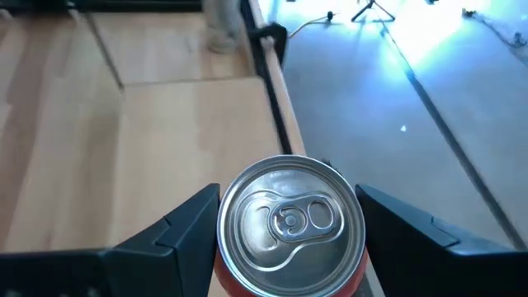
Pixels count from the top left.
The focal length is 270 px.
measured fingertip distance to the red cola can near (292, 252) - 2.4 cm.
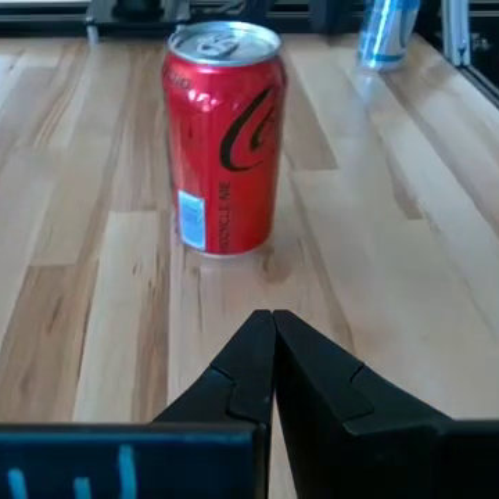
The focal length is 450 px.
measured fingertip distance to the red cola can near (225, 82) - 13.7 cm.
